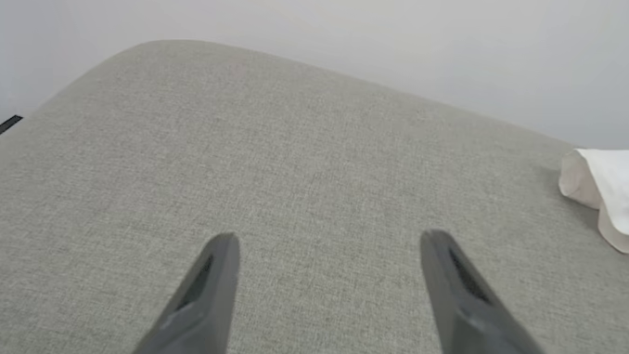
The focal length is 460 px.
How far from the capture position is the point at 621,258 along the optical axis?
284 millimetres

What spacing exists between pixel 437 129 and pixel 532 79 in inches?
10.39

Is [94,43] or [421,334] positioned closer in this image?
[421,334]

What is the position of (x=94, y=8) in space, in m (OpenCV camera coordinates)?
(-0.308, -0.235, 0.645)

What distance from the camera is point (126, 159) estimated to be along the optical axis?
29.3 cm

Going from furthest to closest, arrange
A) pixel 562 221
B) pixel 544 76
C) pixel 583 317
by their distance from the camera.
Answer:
pixel 544 76
pixel 562 221
pixel 583 317

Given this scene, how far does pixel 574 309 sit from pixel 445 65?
1.284 feet

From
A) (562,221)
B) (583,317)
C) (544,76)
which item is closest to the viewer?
(583,317)

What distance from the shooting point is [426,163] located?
0.330 m

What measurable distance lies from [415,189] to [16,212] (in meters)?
0.236

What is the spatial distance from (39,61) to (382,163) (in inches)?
25.76

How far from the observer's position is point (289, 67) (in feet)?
1.398

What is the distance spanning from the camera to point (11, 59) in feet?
2.427

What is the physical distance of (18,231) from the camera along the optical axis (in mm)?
241

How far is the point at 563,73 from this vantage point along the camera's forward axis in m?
0.543

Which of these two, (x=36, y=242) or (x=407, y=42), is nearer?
(x=36, y=242)

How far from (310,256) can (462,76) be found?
416 mm

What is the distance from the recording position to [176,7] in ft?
2.014

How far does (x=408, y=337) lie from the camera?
0.219 m

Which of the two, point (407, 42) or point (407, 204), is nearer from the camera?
point (407, 204)

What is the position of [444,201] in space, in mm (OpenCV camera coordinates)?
(86, 16, 300)

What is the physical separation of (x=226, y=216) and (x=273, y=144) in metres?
0.077

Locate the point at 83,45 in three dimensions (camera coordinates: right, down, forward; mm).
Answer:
(-344, -195, 689)
